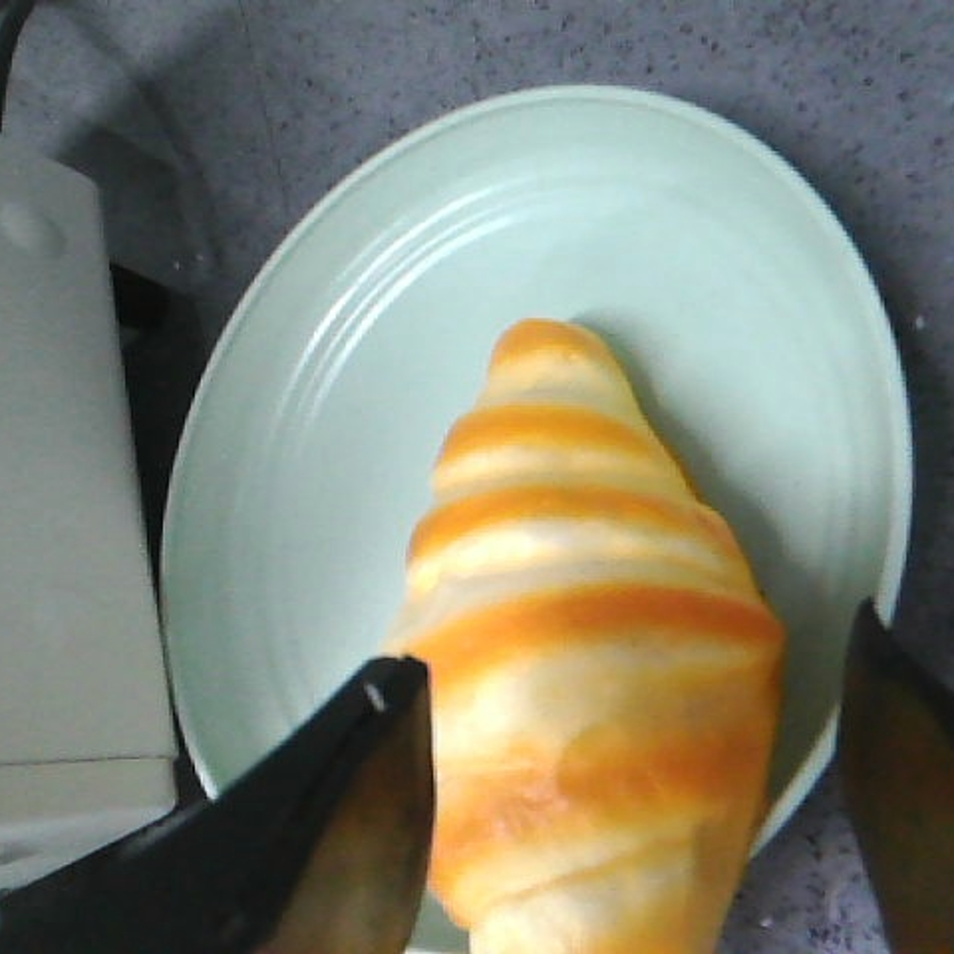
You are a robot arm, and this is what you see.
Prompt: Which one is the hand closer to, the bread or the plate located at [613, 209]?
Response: bread

